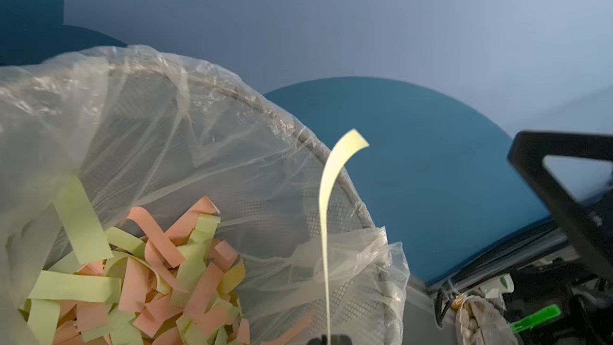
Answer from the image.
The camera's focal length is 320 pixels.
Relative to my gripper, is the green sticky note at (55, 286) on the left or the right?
left
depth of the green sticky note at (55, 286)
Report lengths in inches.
about 9.2 in
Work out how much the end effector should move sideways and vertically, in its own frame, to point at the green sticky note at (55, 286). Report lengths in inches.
8.2 in left, then 3.9 in down
